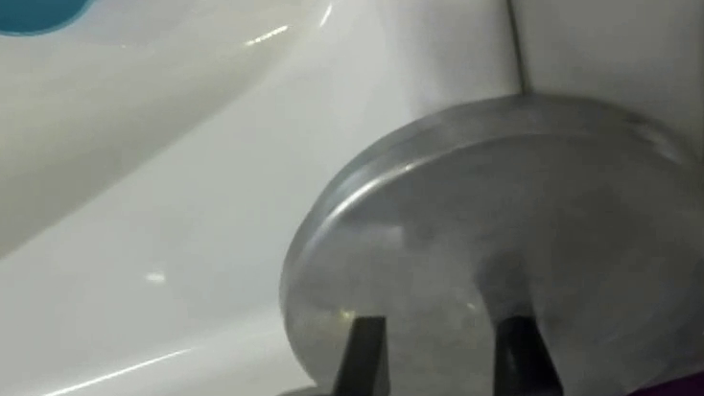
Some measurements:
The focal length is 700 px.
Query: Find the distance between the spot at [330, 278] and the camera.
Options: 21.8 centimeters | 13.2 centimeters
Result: 21.8 centimeters
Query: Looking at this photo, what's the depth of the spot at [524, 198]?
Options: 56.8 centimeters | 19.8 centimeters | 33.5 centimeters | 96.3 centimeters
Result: 19.8 centimeters
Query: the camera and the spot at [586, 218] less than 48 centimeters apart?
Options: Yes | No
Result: Yes
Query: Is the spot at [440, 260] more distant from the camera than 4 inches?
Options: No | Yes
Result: Yes
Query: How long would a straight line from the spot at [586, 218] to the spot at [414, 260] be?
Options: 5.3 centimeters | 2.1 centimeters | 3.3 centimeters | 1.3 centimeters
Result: 5.3 centimeters
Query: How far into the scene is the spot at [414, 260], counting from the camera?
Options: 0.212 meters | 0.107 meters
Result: 0.212 meters
